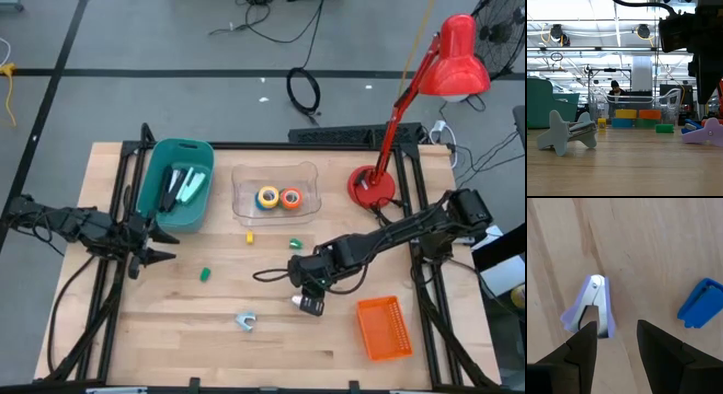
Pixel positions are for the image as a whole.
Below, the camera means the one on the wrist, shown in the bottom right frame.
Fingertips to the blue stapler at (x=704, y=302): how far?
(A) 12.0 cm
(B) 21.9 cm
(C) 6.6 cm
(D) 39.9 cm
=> C
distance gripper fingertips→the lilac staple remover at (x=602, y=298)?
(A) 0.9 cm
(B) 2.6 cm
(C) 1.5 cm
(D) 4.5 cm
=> D
